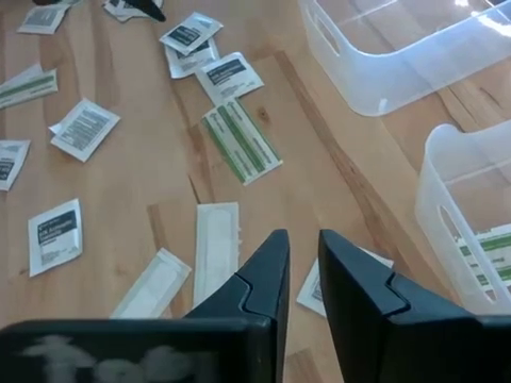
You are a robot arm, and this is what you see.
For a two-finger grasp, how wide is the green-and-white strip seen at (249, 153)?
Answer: 3.9 cm
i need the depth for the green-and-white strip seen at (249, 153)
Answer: 30.8 cm
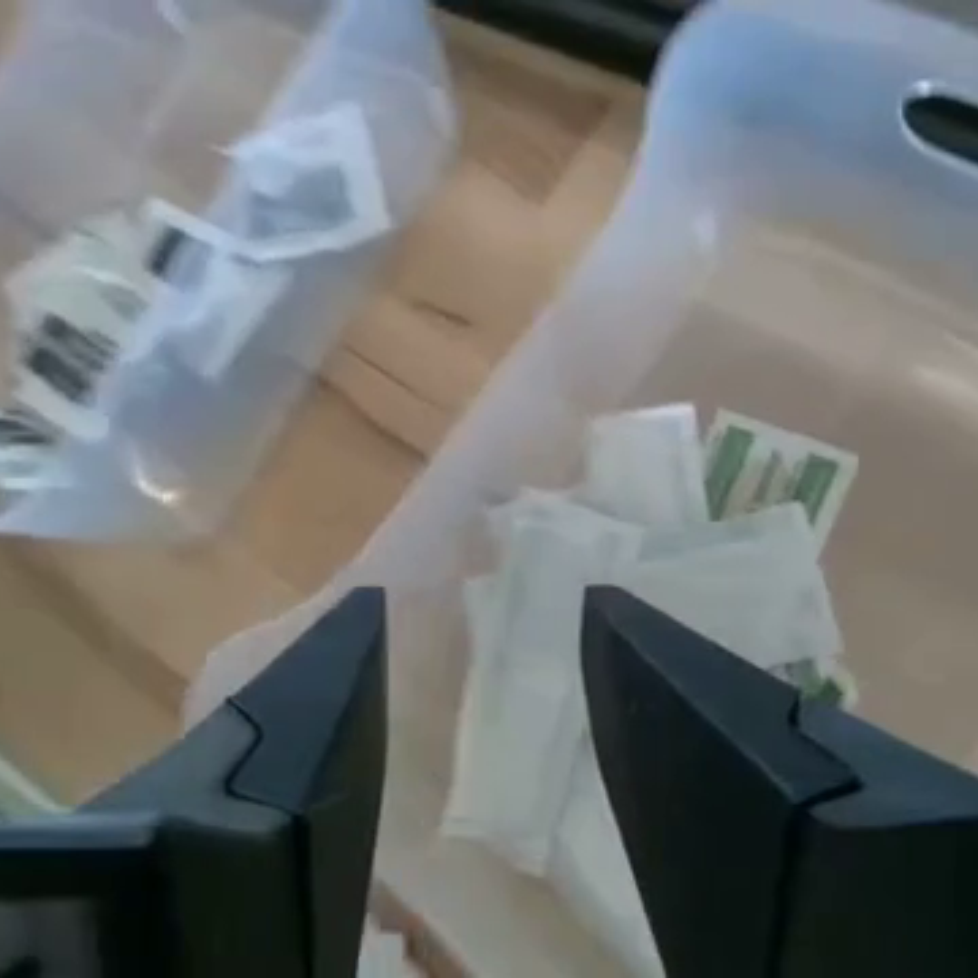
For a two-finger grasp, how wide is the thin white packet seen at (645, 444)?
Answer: 2.9 cm
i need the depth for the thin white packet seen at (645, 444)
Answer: 22.5 cm
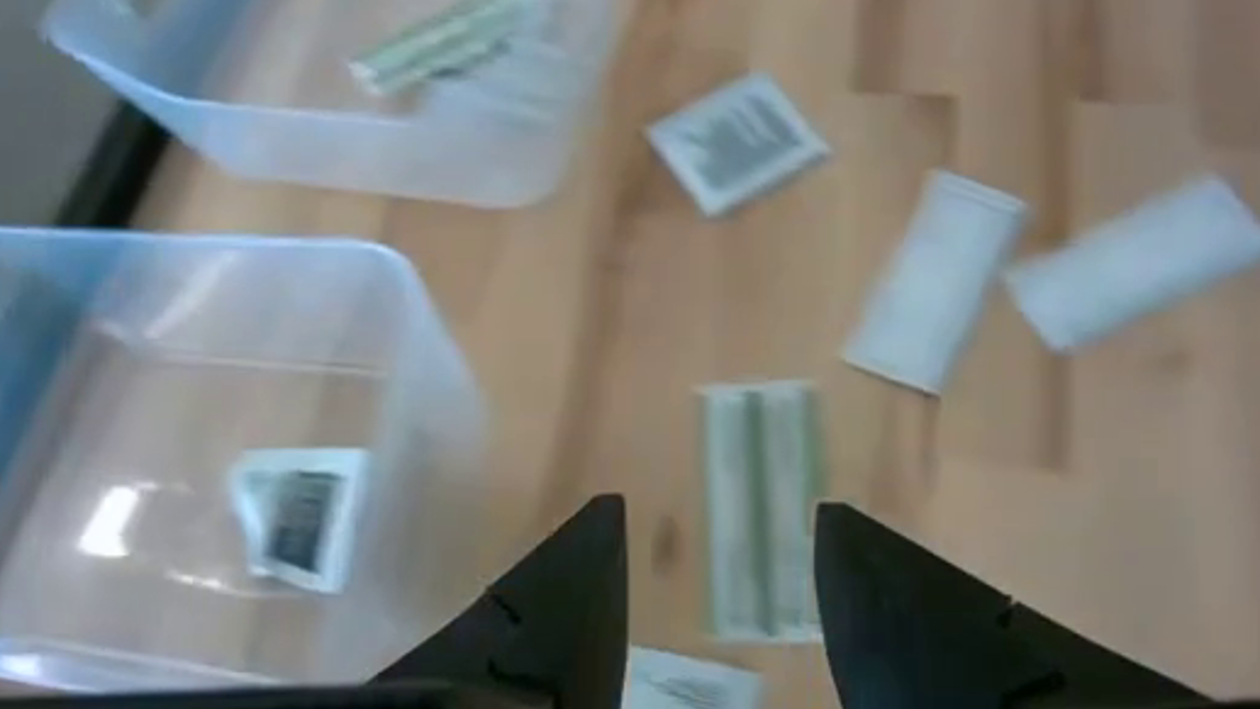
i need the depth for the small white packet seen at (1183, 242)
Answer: 27.9 cm
